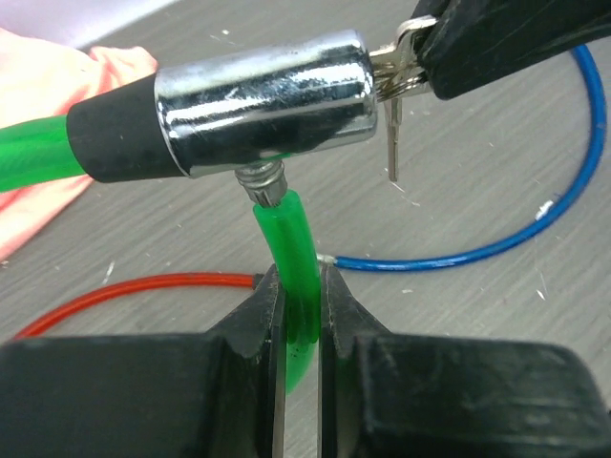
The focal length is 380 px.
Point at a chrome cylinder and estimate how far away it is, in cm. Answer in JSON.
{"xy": [277, 102], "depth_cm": 6.8}
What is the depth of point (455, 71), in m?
0.071
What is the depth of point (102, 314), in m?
0.359
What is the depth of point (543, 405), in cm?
3.2
